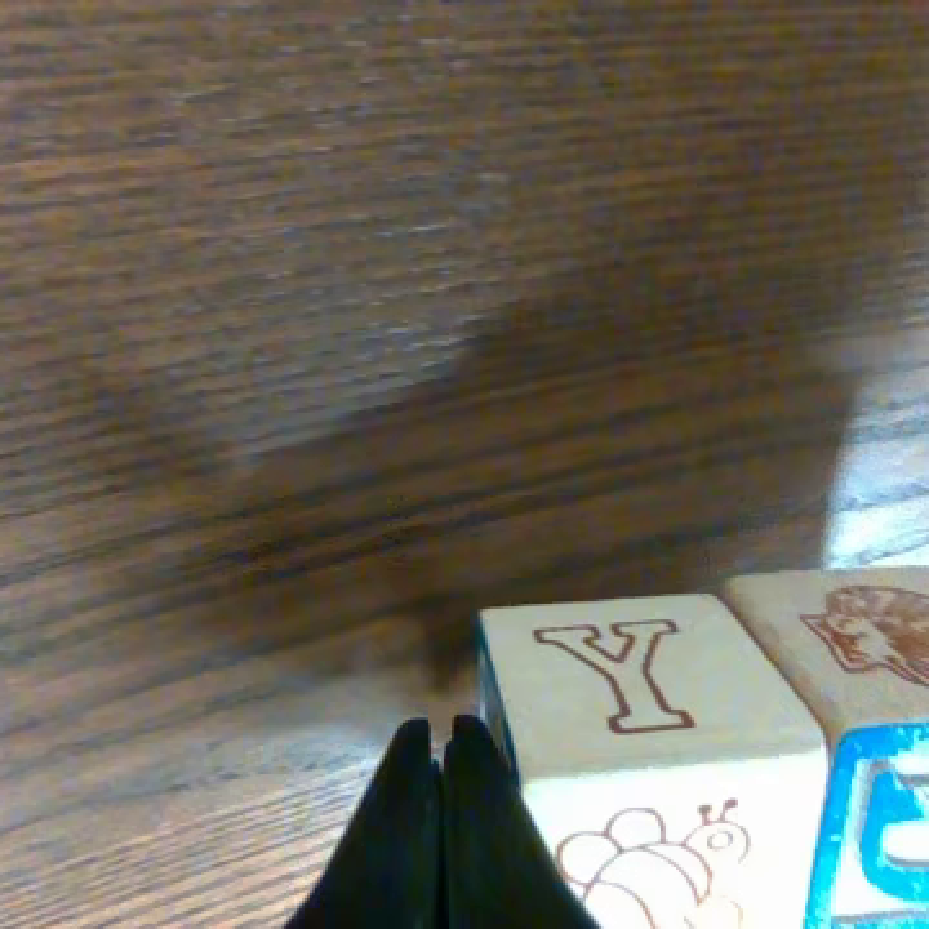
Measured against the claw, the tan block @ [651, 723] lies right.
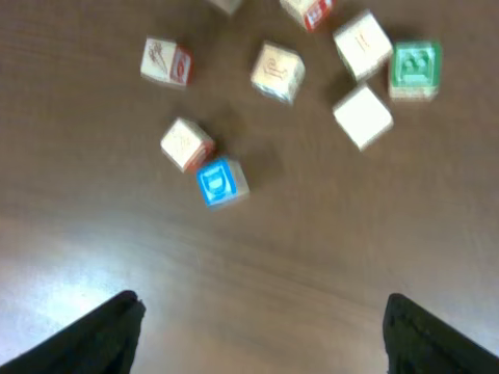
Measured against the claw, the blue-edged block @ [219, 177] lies left.
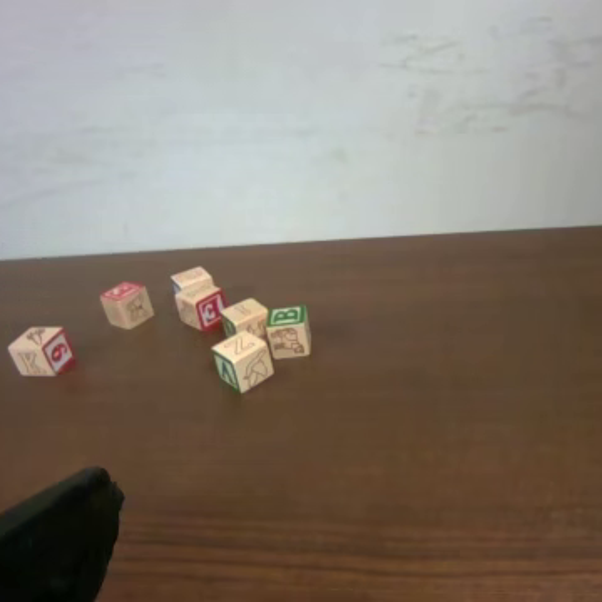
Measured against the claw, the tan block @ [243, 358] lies left.
